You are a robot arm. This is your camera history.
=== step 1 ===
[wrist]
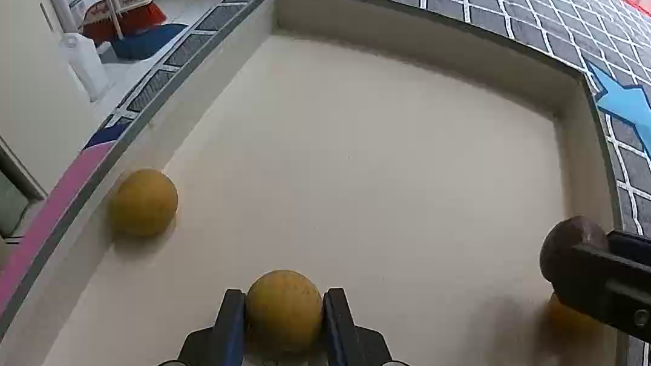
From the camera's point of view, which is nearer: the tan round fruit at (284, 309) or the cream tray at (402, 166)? the tan round fruit
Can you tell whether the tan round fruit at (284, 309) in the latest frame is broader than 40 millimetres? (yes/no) no
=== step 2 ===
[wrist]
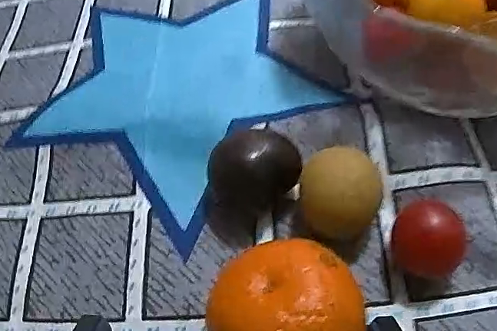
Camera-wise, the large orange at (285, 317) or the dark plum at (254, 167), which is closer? the large orange
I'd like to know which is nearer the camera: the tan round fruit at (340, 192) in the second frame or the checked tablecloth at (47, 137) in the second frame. the tan round fruit
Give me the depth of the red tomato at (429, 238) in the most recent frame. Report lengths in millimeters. 122 millimetres
